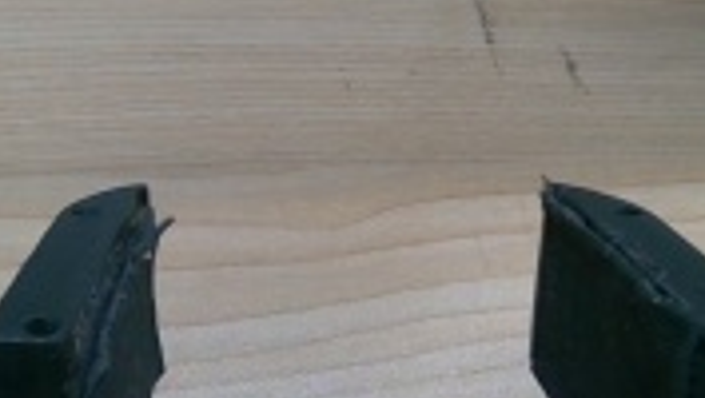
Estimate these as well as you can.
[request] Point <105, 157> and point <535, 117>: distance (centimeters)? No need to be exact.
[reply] Roughly 11 cm.
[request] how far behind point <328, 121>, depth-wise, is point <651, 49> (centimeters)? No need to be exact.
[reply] Roughly 4 cm.
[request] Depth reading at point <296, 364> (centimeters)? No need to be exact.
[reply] Roughly 17 cm.
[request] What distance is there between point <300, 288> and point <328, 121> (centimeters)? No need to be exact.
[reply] Roughly 5 cm.
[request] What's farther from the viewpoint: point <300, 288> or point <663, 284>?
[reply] Point <300, 288>.
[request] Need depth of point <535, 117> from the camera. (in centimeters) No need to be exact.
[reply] Roughly 23 cm.
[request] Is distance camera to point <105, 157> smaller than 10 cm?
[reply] No.
